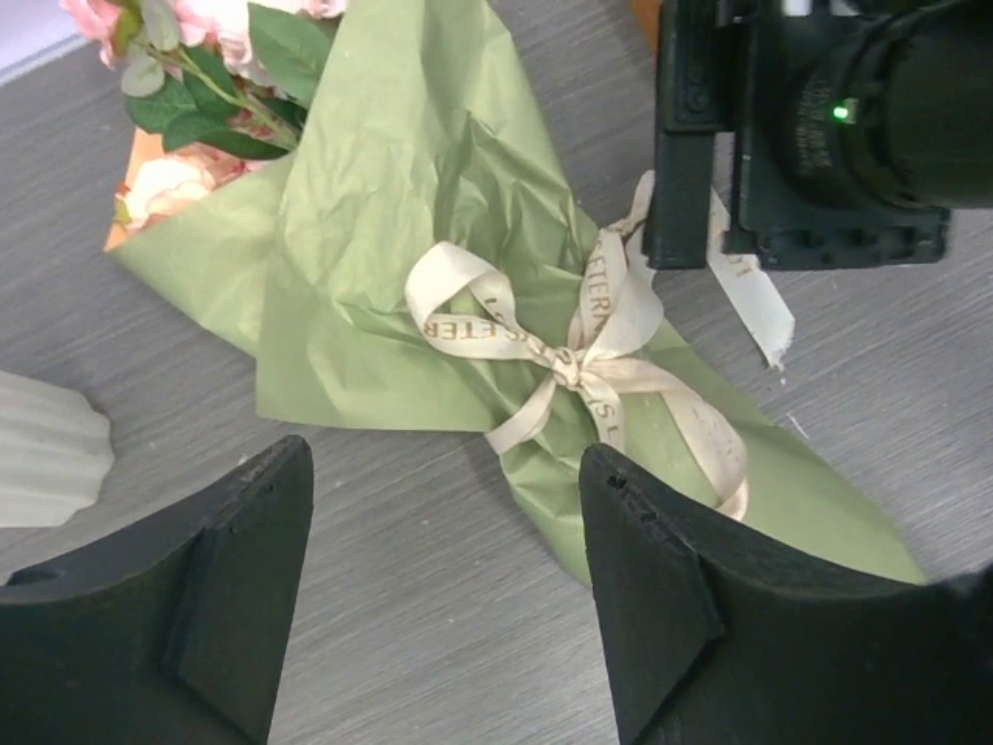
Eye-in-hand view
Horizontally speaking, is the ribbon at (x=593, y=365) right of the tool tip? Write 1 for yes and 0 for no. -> 1
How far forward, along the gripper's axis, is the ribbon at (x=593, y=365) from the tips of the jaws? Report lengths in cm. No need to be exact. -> Something like 11cm.
